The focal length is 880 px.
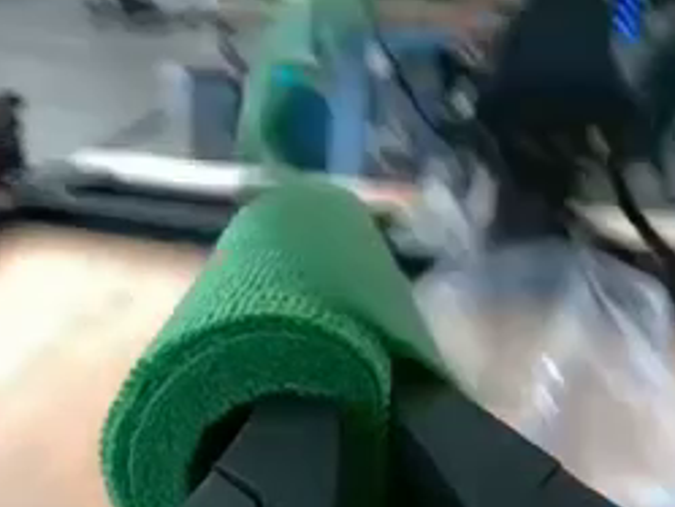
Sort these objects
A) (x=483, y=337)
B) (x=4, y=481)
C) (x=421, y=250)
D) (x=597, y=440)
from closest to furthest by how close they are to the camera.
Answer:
(x=4, y=481) → (x=597, y=440) → (x=483, y=337) → (x=421, y=250)

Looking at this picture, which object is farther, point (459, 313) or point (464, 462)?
point (459, 313)

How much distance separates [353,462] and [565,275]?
0.427 metres

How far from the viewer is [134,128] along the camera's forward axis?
357.6 centimetres

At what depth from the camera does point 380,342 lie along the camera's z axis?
98 millimetres

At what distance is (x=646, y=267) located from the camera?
56.0 centimetres

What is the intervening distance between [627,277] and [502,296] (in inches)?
2.67

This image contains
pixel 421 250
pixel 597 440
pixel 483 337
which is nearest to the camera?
pixel 597 440

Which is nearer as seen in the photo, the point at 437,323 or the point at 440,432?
the point at 440,432

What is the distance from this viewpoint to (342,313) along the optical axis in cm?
9.6

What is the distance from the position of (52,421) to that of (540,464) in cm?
37.6

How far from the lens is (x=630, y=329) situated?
1.507 feet

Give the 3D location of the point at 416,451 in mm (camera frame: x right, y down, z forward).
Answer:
(7, 18, 80)

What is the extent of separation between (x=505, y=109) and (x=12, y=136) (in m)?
2.405

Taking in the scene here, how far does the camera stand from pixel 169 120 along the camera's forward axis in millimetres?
3691

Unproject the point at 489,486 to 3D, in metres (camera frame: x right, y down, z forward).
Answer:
(0.012, 0.019, 0.072)

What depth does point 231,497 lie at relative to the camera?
68 millimetres

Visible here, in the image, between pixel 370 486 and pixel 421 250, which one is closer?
pixel 370 486

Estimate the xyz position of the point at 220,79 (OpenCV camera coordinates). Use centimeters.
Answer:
(-33.2, -48.9, 245.8)

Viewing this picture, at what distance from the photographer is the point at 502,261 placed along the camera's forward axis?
20.57 inches

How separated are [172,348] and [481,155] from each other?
0.458 m

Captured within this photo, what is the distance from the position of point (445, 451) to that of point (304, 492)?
0.59 inches

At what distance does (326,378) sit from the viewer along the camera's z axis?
91mm
